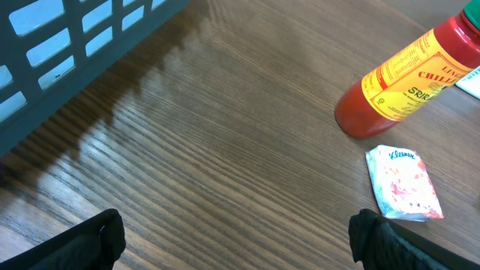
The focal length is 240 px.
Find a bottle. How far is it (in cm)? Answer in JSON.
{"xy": [429, 66], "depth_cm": 19.7}
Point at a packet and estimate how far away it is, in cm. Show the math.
Location: (406, 195)
Edge pixels: (389, 146), (414, 220)
Apparent size = √((414 − 389)² + (220 − 146)²) = 78 px
True size ≈ 7.6 cm
Distance = focal length × true size ÷ apparent size = 240 × 7.6 ÷ 78 = 23.4 cm
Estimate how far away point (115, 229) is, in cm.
9.1
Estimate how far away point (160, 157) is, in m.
0.199
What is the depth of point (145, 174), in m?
0.189
